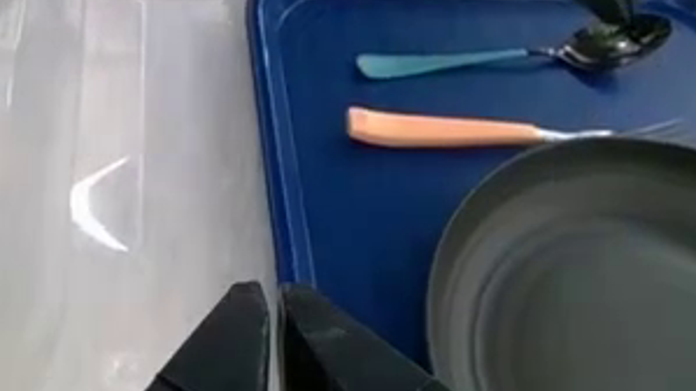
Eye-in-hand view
Along the viewing direction, how far away is the teal-handled spoon seen at column 496, row 59?
A: 306 mm
B: 513 mm
B
Which is nearer in depth, the surface at column 115, row 126 or the surface at column 629, row 84?
A: the surface at column 115, row 126
B: the surface at column 629, row 84
A
Looking at this photo, is the orange-handled fork seen at column 476, row 131 farther from the camera than the surface at column 580, row 26?
A: Yes
B: No
B
